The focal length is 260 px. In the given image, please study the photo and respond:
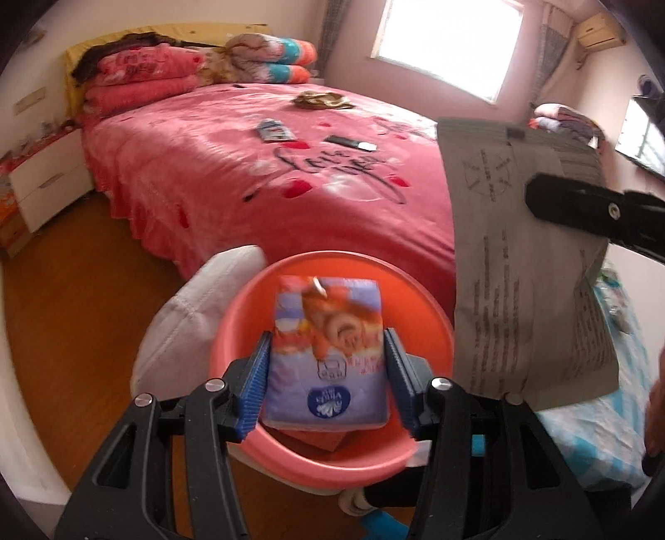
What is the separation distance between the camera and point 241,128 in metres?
0.625

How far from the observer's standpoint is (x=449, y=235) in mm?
399

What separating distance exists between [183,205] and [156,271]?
48.3cm

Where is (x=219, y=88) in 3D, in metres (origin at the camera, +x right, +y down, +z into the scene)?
(-0.664, -1.115, 1.147)

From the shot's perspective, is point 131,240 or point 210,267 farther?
point 131,240

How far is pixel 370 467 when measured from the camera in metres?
0.134

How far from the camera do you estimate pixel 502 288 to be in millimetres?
80

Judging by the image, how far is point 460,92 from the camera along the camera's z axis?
6.235 ft

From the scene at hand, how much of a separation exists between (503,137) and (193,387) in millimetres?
317

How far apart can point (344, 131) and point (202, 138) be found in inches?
17.46

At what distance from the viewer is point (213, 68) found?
3.871ft

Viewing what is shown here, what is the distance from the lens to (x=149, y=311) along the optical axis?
695mm

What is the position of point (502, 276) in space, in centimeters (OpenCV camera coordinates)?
(6.6, 0.2, 8.0)

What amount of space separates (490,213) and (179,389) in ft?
0.941

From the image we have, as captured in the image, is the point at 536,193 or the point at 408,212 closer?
the point at 536,193

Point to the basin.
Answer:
[333, 461]

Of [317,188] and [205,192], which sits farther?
[205,192]

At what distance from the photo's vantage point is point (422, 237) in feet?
1.182
